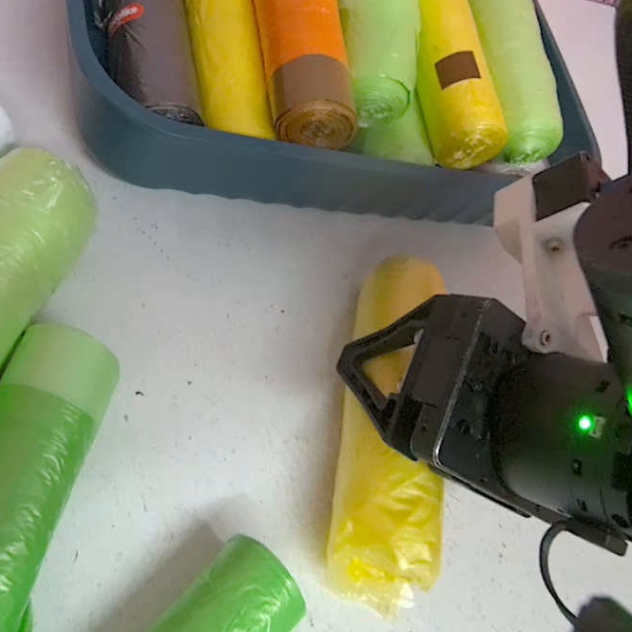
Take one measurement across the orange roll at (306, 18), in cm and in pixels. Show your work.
Physical size ≈ 4.5 cm
Opposite edges: (258, 26), (338, 13)
Size in pixels = √((338 − 258)² + (26 − 13)²) = 81 px
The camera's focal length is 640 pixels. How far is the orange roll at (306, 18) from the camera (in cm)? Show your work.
Depth = focal length × physical size / size in pixels = 640 × 4.5 / 81 = 35.6 cm
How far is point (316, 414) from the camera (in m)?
0.337
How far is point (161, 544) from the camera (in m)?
0.278
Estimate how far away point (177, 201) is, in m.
0.358
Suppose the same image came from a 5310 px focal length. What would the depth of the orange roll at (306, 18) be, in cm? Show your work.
Depth = focal length × physical size / size in pixels = 5310 × 4.5 / 81 = 295.0 cm
